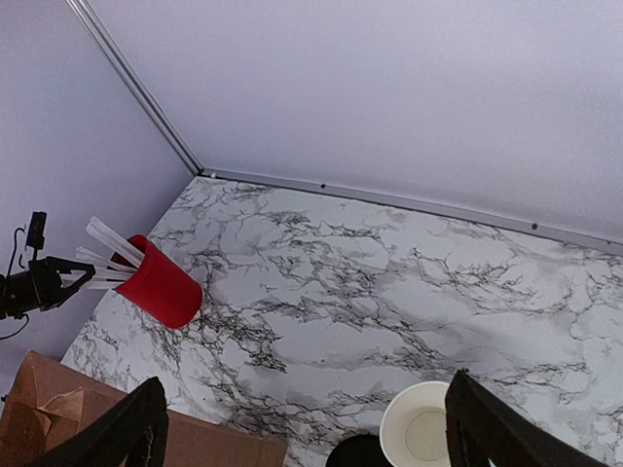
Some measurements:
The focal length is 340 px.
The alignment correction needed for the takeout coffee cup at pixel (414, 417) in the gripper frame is 116 mm to the right and 223 mm down.
